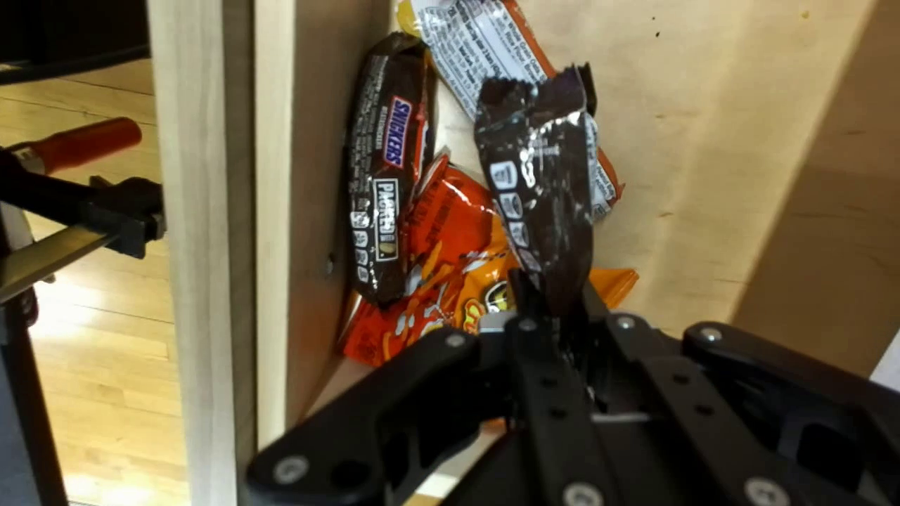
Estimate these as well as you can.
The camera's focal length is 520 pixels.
Tell me the actual length of the dark brown wrapped bar.
=> approximately 5.2 cm
The dark brown wrapped bar width?
=> approximately 2.4 cm
What is the depth value of the red handle?
=> approximately 31.3 cm
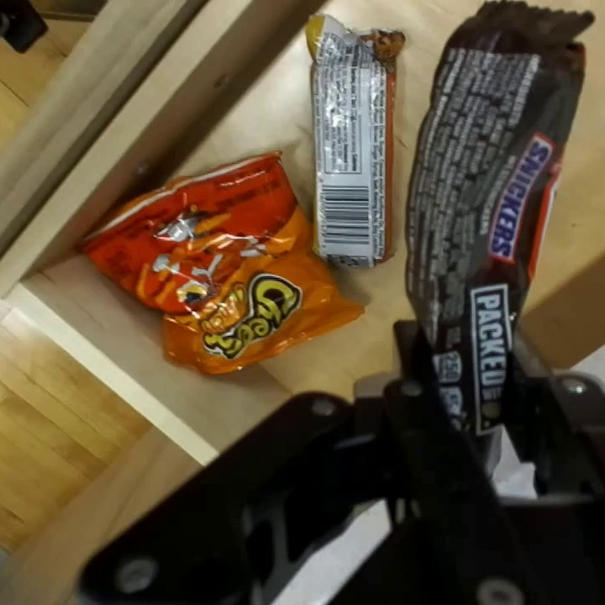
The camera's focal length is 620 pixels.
The barcode width?
=> approximately 2.6 cm
What is the depth value of the barcode?
=> approximately 31.9 cm
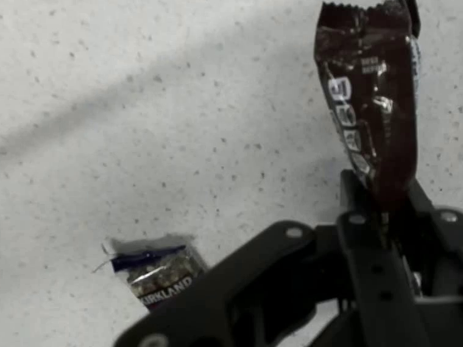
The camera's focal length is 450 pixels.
The brown-wrapped bar width?
=> approximately 2.5 cm
What is the depth value of the brown-wrapped bar?
=> approximately 12.5 cm
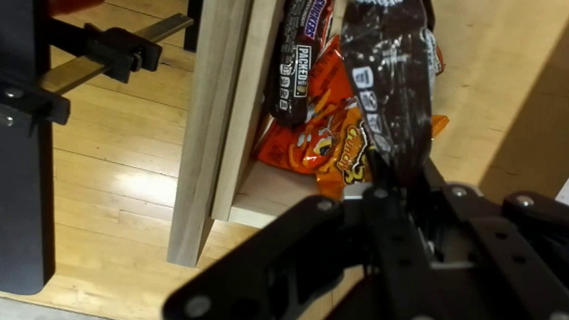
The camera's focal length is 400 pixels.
The dark bar width?
=> approximately 2.6 cm
What is the depth value of the dark bar?
=> approximately 12.6 cm
